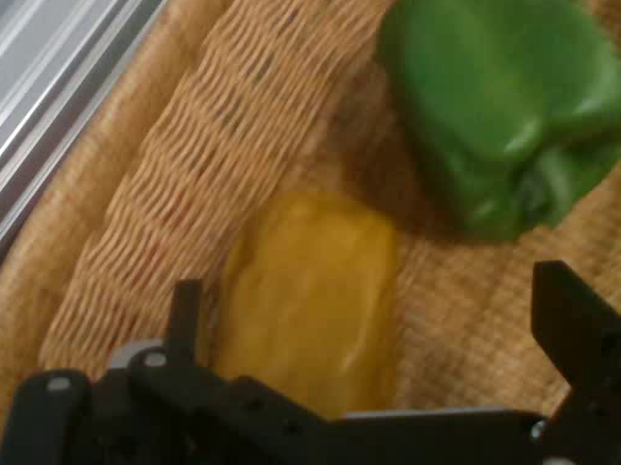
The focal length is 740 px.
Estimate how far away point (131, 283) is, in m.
0.255
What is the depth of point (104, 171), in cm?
24.5
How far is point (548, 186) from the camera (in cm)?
23.4
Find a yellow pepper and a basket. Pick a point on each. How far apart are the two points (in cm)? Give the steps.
Yellow pepper: at (309, 295), depth ≈ 22.6 cm
Basket: at (206, 121), depth ≈ 27.1 cm
Offset in the image plane ≈ 6.5 cm
Depth offset = 27.1 − 22.6 = 4.5 cm
Straight-line distance = √(offset in the image plane² + depth offset²) = √(6.5² + 4.5²) = 7.9 cm
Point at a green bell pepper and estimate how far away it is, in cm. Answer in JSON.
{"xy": [499, 109], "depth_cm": 22.0}
